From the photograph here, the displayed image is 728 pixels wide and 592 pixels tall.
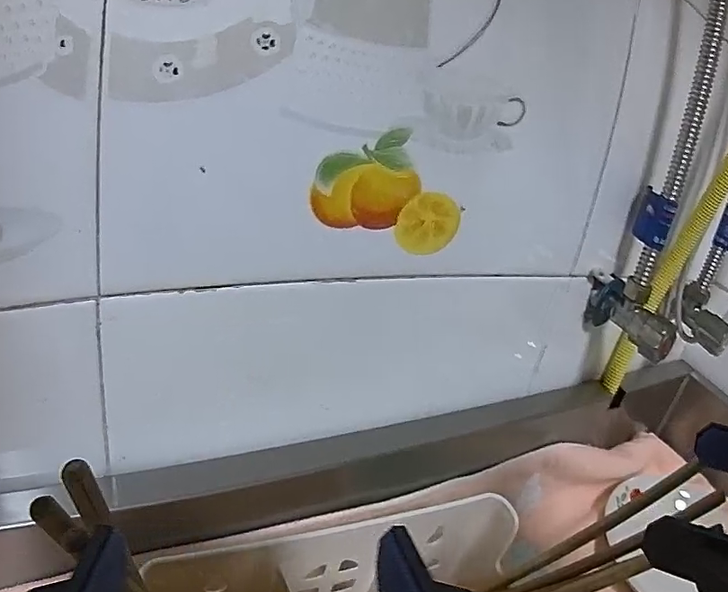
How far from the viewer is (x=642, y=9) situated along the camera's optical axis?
12.74 inches

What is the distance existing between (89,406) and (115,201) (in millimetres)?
106

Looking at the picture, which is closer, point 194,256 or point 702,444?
point 702,444

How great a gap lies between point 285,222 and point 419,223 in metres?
0.080

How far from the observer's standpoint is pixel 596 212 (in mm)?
388

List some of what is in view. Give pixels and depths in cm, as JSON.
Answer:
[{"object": "tiled wall", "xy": [247, 174], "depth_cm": 24.0}]

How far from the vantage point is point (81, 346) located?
23.0 cm

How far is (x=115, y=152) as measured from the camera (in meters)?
0.203

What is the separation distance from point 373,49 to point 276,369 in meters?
0.174

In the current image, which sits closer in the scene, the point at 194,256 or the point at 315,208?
the point at 194,256

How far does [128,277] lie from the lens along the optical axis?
0.229 m

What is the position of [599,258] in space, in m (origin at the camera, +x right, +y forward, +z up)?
(0.188, 0.415, 0.036)

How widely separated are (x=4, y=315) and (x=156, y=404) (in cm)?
9.5

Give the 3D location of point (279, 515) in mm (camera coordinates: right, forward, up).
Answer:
(-49, 313, -132)

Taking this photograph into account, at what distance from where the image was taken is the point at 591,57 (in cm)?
31.8

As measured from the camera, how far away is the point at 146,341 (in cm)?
24.8

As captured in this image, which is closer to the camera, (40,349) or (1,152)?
(1,152)

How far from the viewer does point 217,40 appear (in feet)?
0.673
